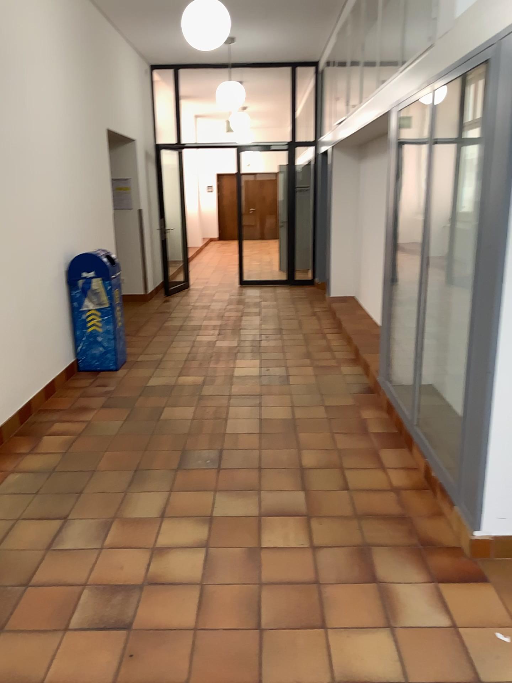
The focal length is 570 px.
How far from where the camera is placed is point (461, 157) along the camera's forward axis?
3.54m

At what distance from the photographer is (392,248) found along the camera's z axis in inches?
165

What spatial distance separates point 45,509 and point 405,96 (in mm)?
3419

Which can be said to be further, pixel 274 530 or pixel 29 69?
pixel 29 69

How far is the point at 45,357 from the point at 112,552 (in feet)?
7.31

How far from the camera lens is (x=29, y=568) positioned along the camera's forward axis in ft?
8.20

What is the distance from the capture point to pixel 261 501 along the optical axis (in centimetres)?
300

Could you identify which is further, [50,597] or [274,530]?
[274,530]

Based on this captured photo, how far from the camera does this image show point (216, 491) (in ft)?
10.2

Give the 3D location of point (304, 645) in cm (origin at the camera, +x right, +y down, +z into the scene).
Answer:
(18, 113, 205)

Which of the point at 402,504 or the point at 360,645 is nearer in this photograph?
the point at 360,645

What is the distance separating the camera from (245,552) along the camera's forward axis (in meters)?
2.58

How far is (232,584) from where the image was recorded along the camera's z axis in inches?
93.4

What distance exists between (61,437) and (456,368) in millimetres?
2624

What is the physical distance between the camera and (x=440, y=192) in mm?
3801

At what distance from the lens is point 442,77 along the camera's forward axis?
305 centimetres

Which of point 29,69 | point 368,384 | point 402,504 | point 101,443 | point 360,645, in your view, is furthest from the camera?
point 368,384

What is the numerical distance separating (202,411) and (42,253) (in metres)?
1.76

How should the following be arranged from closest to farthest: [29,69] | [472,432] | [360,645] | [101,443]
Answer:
[360,645]
[472,432]
[101,443]
[29,69]

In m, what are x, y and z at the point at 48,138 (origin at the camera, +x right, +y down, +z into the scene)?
(-1.66, -1.56, 4.54)

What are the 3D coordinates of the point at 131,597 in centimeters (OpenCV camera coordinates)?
(-50, 107, 230)

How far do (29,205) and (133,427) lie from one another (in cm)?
180

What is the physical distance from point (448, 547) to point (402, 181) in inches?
97.3
